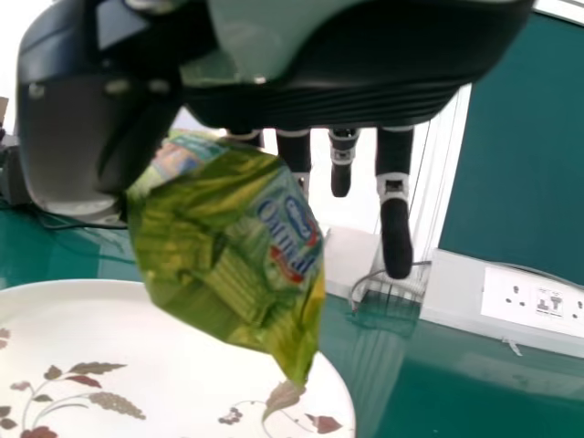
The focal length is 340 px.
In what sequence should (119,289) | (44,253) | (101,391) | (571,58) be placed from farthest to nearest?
(571,58), (44,253), (119,289), (101,391)

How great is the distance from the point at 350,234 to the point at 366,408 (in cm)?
35.6

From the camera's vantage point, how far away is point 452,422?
22.7 cm

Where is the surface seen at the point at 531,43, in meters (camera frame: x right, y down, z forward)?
(0.376, -0.294, 0.484)

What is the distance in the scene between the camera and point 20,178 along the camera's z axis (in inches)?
18.30

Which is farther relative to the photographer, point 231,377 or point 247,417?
point 231,377

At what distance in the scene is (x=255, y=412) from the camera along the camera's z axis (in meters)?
0.202

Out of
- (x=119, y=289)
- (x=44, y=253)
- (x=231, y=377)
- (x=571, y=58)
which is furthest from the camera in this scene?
(x=571, y=58)

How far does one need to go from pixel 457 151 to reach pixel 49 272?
24.47 inches

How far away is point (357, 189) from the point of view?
0.601m

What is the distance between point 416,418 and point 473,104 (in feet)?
1.634

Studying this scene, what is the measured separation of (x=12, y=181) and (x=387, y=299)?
0.678 metres

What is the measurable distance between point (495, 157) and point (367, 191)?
8.98 inches

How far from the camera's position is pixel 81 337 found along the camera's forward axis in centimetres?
22.9

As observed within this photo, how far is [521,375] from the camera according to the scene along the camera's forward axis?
32.1 centimetres

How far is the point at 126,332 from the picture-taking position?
0.258 meters

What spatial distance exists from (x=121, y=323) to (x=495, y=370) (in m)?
0.391

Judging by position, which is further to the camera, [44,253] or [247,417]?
[44,253]

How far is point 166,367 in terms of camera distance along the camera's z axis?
0.750 feet

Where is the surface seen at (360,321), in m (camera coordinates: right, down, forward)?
(0.057, 0.141, 0.421)

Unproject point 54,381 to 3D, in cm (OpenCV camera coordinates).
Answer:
(-17.3, 11.2, 16.8)

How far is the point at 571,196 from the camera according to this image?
18.86 inches
